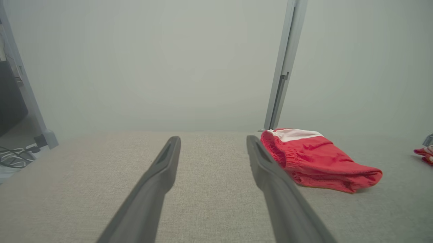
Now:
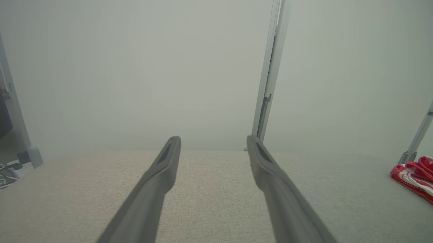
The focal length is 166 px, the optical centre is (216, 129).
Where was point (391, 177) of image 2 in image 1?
[421, 159]
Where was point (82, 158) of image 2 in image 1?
[96, 139]
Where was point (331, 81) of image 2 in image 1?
[355, 56]
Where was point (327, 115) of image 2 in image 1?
[349, 94]
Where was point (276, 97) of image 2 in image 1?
[294, 74]
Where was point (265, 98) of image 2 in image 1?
[282, 76]
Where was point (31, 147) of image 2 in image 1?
[47, 130]
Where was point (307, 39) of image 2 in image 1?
[331, 8]
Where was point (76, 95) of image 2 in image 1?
[86, 76]
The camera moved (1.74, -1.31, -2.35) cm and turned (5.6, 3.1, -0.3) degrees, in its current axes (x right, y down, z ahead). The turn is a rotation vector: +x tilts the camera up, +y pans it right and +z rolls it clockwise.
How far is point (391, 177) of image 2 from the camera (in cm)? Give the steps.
Same point in image 1: (421, 159)
Lens distortion: too large to triangulate
Estimated depth: about 41.5 cm
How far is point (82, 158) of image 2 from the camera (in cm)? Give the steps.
Same point in image 1: (96, 139)
Lens distortion: small
With the camera's turn undone = (96, 139) rotated by (-5.6, -3.1, 0.3) degrees = (80, 156)
Parallax in x = 80 - 82 = -2 px, too small to triangulate
Estimated depth: about 40.9 cm
